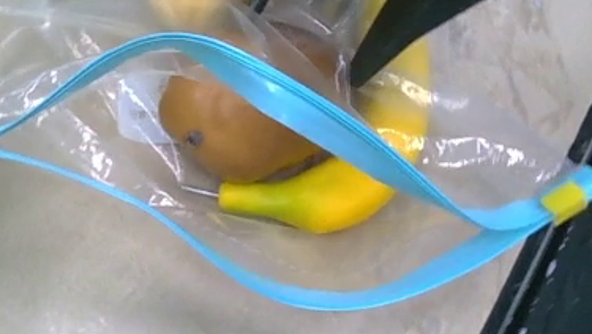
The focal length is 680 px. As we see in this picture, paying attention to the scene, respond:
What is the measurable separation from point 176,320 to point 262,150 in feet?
0.26

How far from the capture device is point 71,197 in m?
0.28

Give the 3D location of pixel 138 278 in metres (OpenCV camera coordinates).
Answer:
(-0.065, 0.046, 0.275)

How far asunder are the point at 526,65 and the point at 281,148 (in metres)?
0.20

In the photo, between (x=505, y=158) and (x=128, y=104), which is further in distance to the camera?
(x=505, y=158)

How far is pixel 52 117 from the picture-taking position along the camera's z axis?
292mm

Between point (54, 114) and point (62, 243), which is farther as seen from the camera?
point (54, 114)

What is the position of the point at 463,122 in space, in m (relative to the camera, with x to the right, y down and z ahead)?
(0.089, -0.023, 0.375)

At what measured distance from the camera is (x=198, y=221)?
296mm

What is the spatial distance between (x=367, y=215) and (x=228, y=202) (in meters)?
0.06

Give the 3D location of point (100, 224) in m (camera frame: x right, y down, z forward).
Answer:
(-0.082, 0.024, 0.280)

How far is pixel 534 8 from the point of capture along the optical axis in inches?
17.53

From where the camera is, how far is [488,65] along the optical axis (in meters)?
0.41

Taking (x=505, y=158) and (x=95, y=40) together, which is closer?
(x=95, y=40)

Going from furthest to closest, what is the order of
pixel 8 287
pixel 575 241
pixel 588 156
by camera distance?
pixel 588 156
pixel 575 241
pixel 8 287

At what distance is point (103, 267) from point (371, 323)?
121 mm

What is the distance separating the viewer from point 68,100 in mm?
297

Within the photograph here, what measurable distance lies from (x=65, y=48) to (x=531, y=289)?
9.90 inches

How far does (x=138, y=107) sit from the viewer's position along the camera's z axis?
0.30 m

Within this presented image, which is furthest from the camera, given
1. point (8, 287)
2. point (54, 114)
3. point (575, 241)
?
point (575, 241)

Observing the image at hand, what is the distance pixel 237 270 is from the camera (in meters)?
0.28

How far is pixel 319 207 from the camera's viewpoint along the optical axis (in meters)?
0.29

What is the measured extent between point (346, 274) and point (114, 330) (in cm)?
10.8
